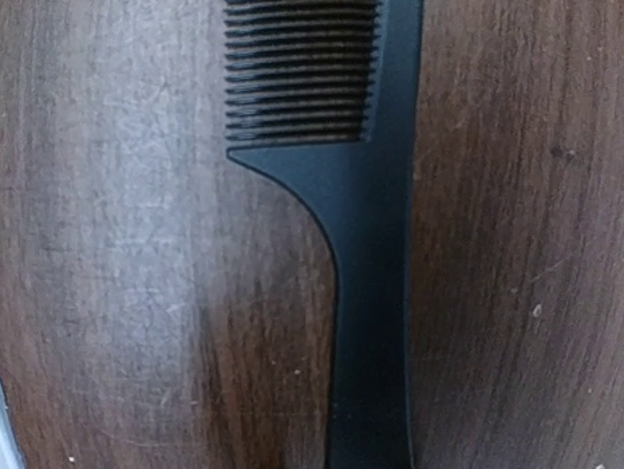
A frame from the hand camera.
1. At what distance from the camera does the spot at column 228, row 190 appear (centimetres)? Round it. Number only.
8
2. Could you work out the distance between the spot at column 146, row 456 and the spot at column 538, row 259 (centimetres)? Round it. Number only.
9
3. What's the camera's distance to the spot at column 101, row 413 (centimetres)? Round it. Number only.
9
4. Judge whether the spot at column 455, row 353 lies more than 7 centimeters away from the camera.
yes
5. If I'm looking through this camera, how far away is the spot at column 450, row 86 (centimetres)? Round it. Number only.
8
6. What's the range from the camera to the spot at column 146, row 456 (centimetres)? Round it. Number only.
9
7. Camera-to-spot at column 307, row 291 range (centimetres)? Round it. Number only.
8
8. Quick one: depth of the spot at column 538, row 259 (centimetres)? Round it. Number only.
8
